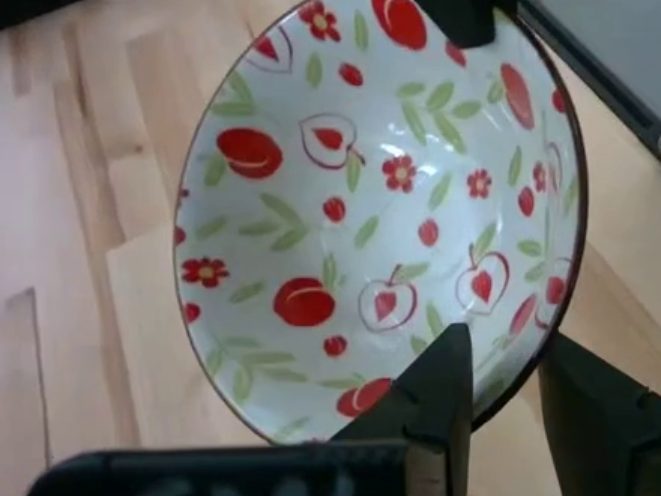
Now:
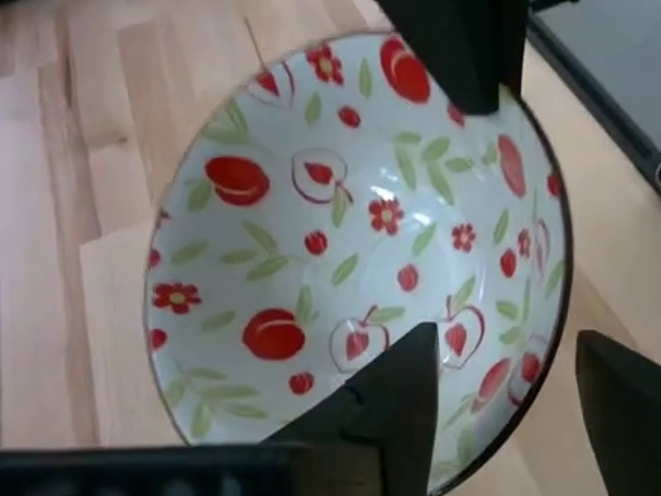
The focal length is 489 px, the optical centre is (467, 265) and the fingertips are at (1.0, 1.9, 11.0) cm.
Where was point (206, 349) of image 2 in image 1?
[239, 320]
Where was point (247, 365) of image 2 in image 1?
[280, 333]
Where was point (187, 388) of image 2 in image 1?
[224, 356]
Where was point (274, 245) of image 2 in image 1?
[294, 216]
